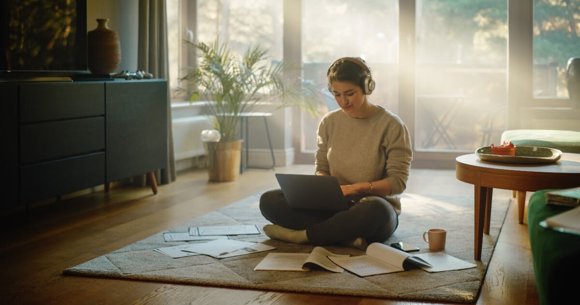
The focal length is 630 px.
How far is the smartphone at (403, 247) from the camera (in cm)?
273.4
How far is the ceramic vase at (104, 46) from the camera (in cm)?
389.5
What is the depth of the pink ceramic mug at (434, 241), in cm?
273.0
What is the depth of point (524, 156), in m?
2.62
